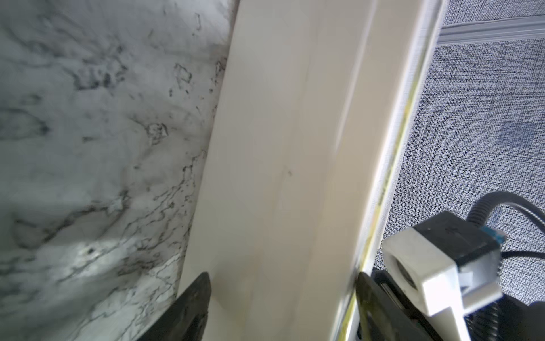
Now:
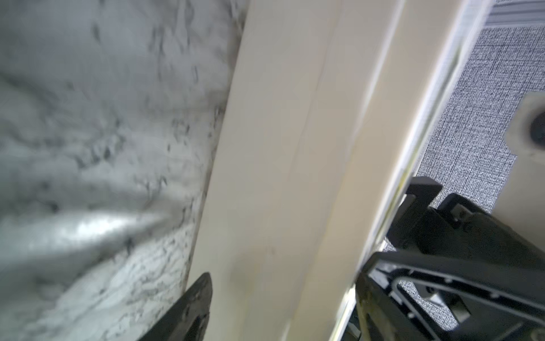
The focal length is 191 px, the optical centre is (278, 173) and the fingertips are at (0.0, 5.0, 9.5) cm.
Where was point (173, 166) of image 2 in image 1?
[174, 115]
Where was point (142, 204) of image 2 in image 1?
[141, 150]
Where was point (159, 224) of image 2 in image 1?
[158, 179]
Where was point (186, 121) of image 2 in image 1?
[189, 69]
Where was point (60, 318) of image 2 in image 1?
[39, 278]
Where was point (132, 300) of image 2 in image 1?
[124, 270]
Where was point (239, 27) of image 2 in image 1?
out of view
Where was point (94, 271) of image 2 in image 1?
[84, 221]
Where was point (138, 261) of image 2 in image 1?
[134, 220]
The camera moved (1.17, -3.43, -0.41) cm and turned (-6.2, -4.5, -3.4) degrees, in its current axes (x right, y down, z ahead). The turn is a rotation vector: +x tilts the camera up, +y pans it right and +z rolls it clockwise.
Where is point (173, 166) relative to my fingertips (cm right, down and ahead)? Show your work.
In image 1: (174, 115)
Lens distortion: small
Corrected for the turn = (174, 115) rotated by (6.2, 4.5, 3.4) degrees = (193, 89)
Shift in y = 89 - 166 = -77 px
Pixels from centre = 89 - 173 = -84 px
Depth = (focal length × move down - pixels from centre × move ahead) / shift = (191 × (-3.43) - (-84) × (-0.41)) / (-77) = (-655.13 - 34.44) / (-77) = -689.57 / (-77) = 9.0 cm
Right of the camera = (x - centre x) × depth / focal length = (173 - 278) × 9.0 / 191 = -4.9 cm
Down from the camera = (y - centre y) × depth / focal length = (166 - 173) × 9.0 / 191 = -0.3 cm
Offset = (right, down, depth) - fingertips = (-4.9, -0.3, 9.0) - (0.0, 5.0, 9.5) = (-4.9, -5.3, -0.5) cm
Would the fingertips close on that exact spot? no
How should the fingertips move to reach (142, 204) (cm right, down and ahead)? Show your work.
In image 1: (141, 150)
Lens distortion: small
Corrected for the turn = (141, 150) rotated by (6.2, 4.5, 3.4) degrees = (162, 123)
Shift in y = 123 - 204 = -81 px
Pixels from centre = 123 - 173 = -50 px
Depth = (focal length × move down - pixels from centre × move ahead) / shift = (191 × (-3.43) - (-50) × (-0.41)) / (-81) = (-655.13 - 20.5) / (-81) = -675.63 / (-81) = 8.3 cm
Right of the camera ≈ -6.0 cm
Down from the camera ≈ 1.2 cm
Offset = (right, down, depth) - fingertips = (-6.0, 1.2, 8.3) - (0.0, 5.0, 9.5) = (-6.0, -3.8, -1.2) cm
Would the fingertips close on that exact spot? no
